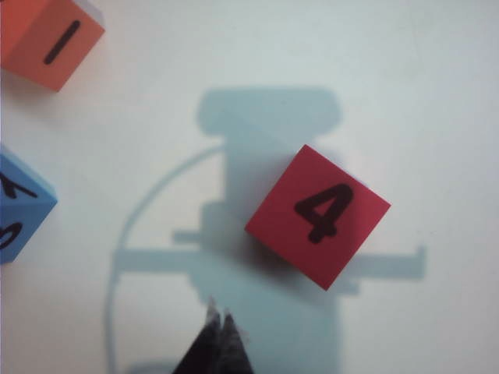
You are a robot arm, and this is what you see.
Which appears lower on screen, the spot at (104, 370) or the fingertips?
the spot at (104, 370)

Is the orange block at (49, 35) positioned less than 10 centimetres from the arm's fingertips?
no

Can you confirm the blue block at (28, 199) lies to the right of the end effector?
no

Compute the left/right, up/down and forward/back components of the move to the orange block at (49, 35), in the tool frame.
4.1 inches left; 2.0 inches up; 5.6 inches forward

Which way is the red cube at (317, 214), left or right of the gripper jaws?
right

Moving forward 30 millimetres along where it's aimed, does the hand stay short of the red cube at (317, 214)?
yes

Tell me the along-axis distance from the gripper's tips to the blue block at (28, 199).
4.2 inches

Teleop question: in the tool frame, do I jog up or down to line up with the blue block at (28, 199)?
down

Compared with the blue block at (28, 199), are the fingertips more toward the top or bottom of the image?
bottom

